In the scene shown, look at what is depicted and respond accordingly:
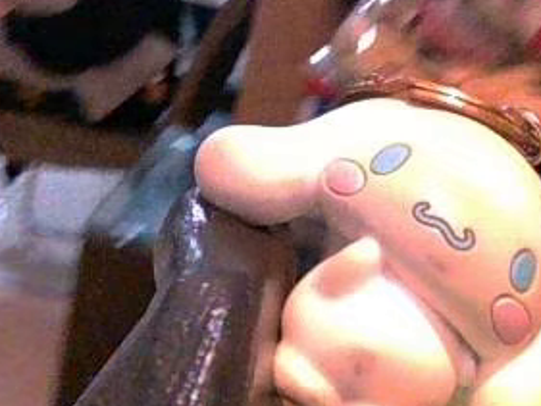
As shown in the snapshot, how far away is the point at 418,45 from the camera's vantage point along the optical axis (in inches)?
23.10

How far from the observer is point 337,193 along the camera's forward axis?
0.272ft

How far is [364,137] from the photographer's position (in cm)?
8.4

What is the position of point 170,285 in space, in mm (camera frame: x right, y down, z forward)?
(-9, 8, 77)

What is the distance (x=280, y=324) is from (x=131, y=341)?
18mm

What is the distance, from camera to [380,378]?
0.253 ft

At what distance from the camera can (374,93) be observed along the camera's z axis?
0.09m

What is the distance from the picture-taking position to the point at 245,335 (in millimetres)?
71

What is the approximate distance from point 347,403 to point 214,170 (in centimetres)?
2.9

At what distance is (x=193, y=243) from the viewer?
83 mm

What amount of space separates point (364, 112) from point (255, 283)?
24 mm

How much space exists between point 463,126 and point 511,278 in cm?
1.8

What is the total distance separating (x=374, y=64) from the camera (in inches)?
24.59

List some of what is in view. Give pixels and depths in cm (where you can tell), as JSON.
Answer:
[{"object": "white plush charm", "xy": [403, 278], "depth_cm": 7.9}, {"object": "metal ring", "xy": [463, 104]}]

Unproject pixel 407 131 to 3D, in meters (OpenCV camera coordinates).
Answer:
(0.015, -0.008, 0.083)
